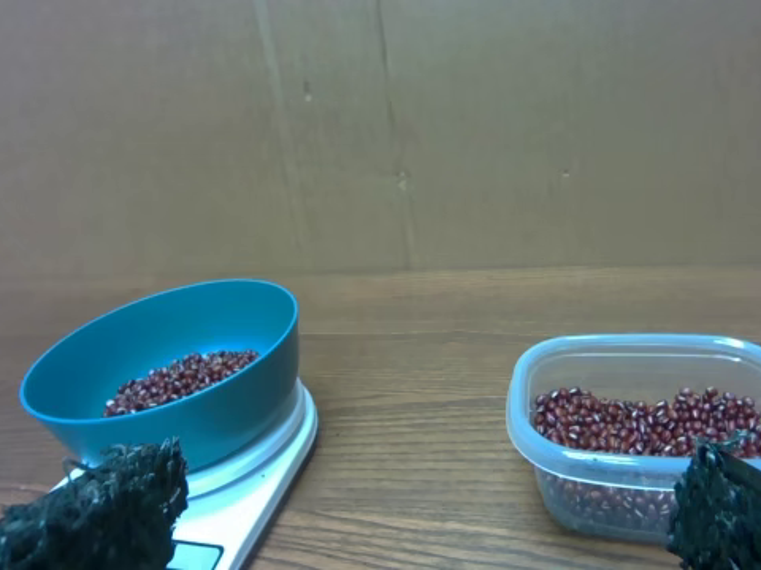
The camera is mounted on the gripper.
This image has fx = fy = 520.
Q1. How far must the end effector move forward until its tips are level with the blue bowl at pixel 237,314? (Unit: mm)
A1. 290 mm.

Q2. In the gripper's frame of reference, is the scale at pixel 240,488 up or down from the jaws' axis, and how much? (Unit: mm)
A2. You'd move 175 mm down.

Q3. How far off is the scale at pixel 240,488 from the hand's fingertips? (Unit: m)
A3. The scale at pixel 240,488 is 0.267 m away.

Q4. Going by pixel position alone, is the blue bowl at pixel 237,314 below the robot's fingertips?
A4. No.

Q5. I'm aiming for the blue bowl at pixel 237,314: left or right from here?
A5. Going by the photo, left.

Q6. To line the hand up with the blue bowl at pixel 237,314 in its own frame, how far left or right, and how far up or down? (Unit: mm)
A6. You'd move 163 mm left and 123 mm down.

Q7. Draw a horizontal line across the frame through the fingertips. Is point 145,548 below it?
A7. Yes.

